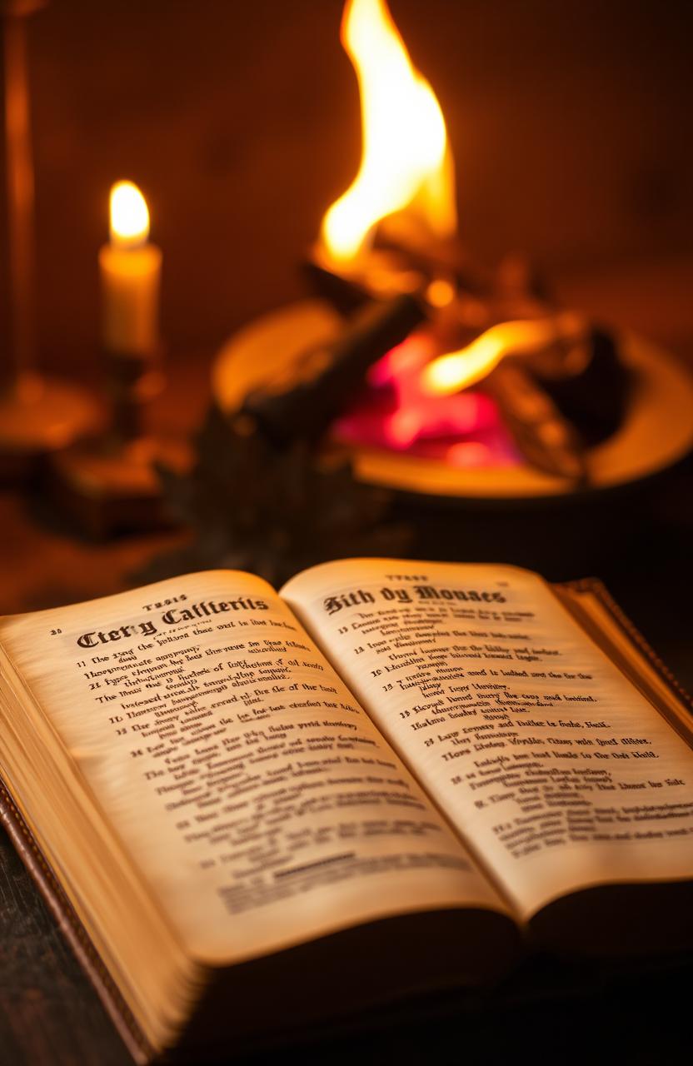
Which has the larger distance to the camera, point column 56, row 812 or the burning log located at column 327, row 373?
the burning log located at column 327, row 373
What's the camera's distance to the candle located at column 129, row 277, in cm? Roughly is fine.
Looks like 120 cm.
How far apart are the candle located at column 129, row 277 and the candle holder base located at column 117, row 483 in real space, point to point, in cm? Roughly is fine.
Roughly 13 cm.
depth of point column 108, row 759
In cm, please. Roughly is fine.
Somewhere near 82 cm.
which of the candle holder base located at column 117, row 483 and point column 131, row 872 does the camera see from farther away
The candle holder base located at column 117, row 483 is the more distant one.
Estimate depth: point column 343, row 543. In cm, please. Roughly is fine.
Roughly 108 cm from the viewpoint.
